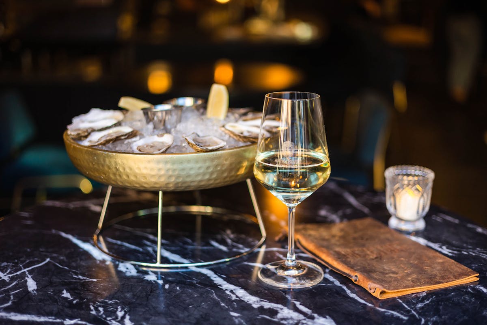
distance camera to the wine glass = 92.1 centimetres
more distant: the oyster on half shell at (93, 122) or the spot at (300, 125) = the oyster on half shell at (93, 122)
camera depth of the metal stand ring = 123.3 centimetres
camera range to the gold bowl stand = 98.7 centimetres
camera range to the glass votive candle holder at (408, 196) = 110.4 centimetres
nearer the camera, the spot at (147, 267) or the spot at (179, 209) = the spot at (147, 267)
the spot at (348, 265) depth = 97.6 centimetres
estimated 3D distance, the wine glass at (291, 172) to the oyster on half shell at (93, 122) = 30.0 centimetres
